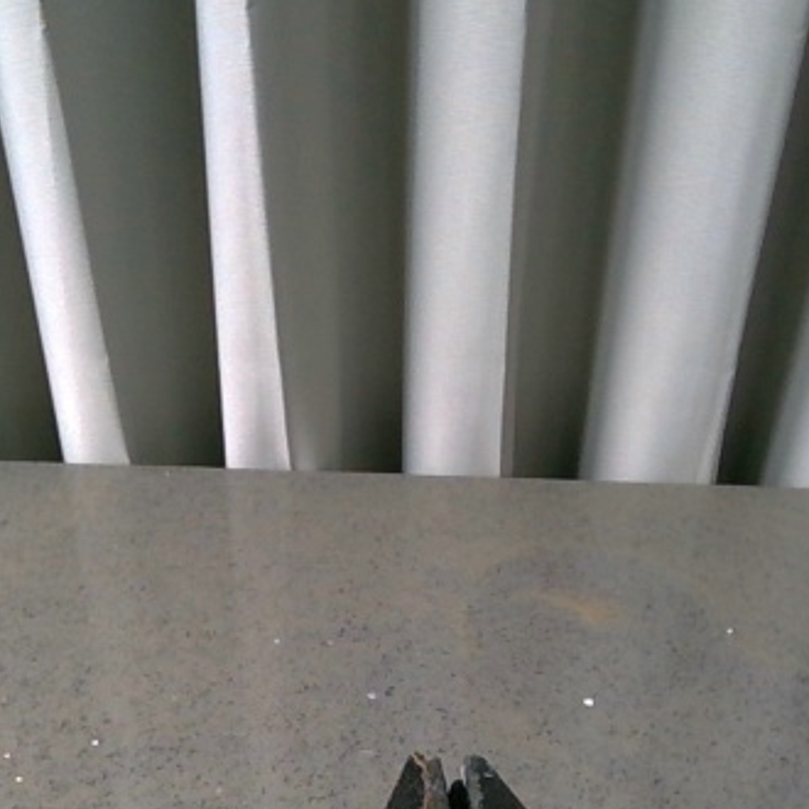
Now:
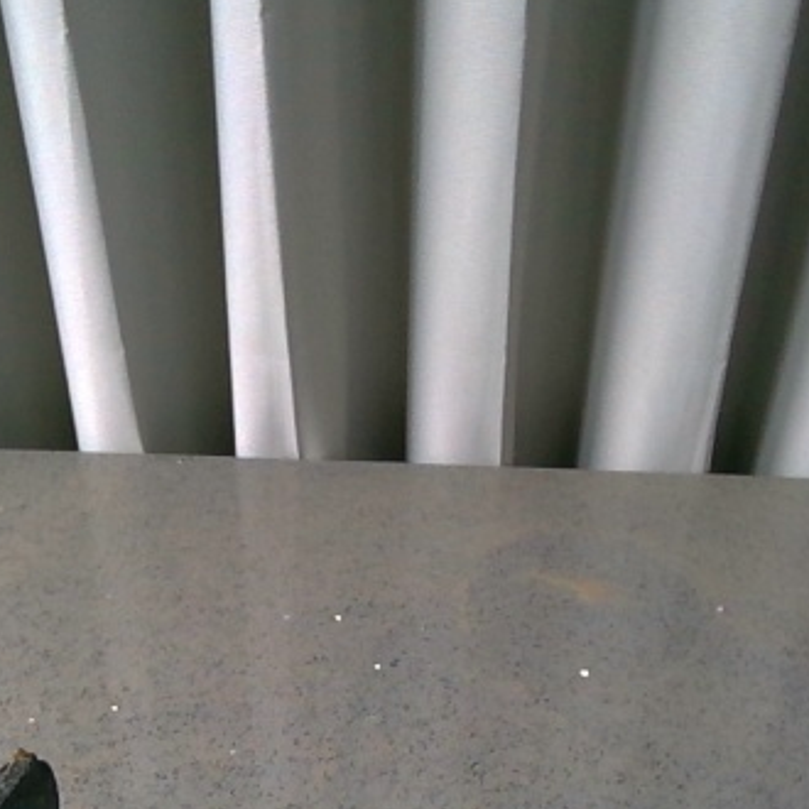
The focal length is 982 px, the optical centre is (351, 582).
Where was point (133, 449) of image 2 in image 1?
[119, 460]
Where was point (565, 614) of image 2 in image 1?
[567, 637]
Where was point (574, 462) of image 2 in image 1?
[576, 472]
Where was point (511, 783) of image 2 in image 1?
out of view
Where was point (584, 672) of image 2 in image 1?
[588, 701]
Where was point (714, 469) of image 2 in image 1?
[721, 480]
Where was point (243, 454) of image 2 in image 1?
[233, 465]
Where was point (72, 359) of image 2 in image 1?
[55, 367]
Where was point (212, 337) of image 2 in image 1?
[200, 343]
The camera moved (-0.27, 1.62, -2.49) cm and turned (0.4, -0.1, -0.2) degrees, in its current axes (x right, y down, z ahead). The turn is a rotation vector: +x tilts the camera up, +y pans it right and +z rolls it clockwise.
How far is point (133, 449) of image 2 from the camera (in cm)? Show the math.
In image 1: (119, 460)
Lens distortion: small
Without the rotation = (119, 460) rotated by (-0.4, 0.1, 0.2) degrees = (121, 466)
Disparity in y = 466 - 449 = 17 px
Pixels from centre = 466 - 582 = -116 px
Depth = (focal length * move down - pixels from centre * move ahead) / disparity = (982 * 1.62 - (-116) * (-2.49)) / 17 = (1590.84 - 288.84) / 17 = 1302 / 17 = 76.6 cm
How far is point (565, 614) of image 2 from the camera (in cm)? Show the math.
In image 1: (567, 637)
Lens distortion: small
Without the rotation = (567, 637) rotated by (-0.4, 0.1, 0.2) degrees = (569, 645)
Disparity in y = 645 - 614 = 31 px
Pixels from centre = 645 - 582 = 63 px
Depth = (focal length * move down - pixels from centre * move ahead) / disparity = (982 * 1.62 - 63 * (-2.49)) / 31 = (1590.84 - (-156.87)) / 31 = 1747.71 / 31 = 56.4 cm
